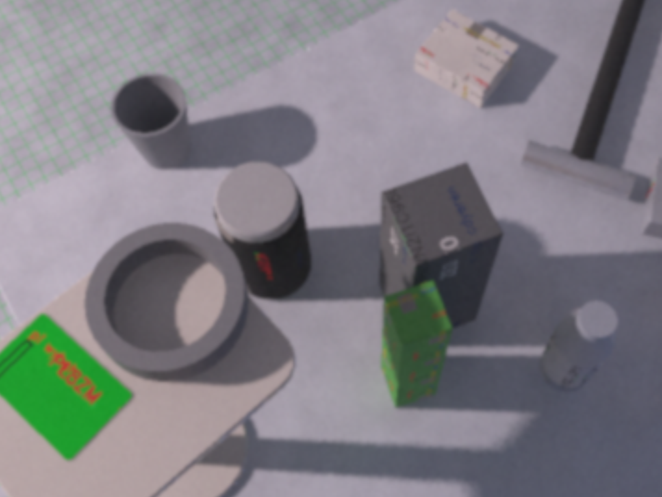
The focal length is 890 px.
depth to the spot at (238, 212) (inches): 28
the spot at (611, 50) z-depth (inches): 36
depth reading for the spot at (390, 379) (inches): 30
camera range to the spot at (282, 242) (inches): 29
